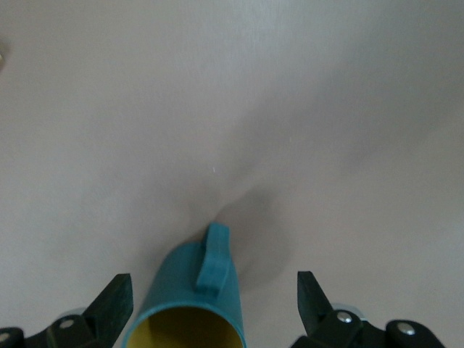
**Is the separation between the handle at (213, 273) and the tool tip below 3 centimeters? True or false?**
True

